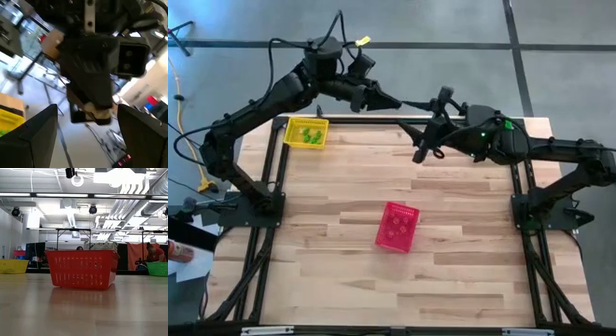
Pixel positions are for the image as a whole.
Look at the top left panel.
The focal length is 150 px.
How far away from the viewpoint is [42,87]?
3158mm

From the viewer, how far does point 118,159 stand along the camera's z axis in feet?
9.160

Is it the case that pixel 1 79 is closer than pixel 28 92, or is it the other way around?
pixel 1 79

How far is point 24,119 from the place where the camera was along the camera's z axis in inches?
26.23

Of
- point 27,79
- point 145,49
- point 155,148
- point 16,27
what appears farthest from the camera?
point 27,79

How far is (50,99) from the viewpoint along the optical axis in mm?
3000

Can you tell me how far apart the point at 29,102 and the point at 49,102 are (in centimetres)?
51.8

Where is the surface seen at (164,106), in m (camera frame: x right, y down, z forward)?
(1.931, 0.537, 3.755)

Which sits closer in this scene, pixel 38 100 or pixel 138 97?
pixel 38 100

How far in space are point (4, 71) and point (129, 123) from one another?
2868mm

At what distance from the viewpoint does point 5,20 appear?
3.730ft

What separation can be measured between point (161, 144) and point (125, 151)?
3752mm

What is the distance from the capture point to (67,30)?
16.1cm

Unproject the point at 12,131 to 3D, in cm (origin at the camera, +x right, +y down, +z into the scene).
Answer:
(-3.1, 2.1, 6.4)

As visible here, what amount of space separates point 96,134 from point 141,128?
3423mm

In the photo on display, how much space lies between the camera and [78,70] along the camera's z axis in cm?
12.8

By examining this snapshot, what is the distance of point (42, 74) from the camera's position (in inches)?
141.42

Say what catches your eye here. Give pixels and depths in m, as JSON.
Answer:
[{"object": "trinket", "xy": [100, 113], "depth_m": 0.128}]
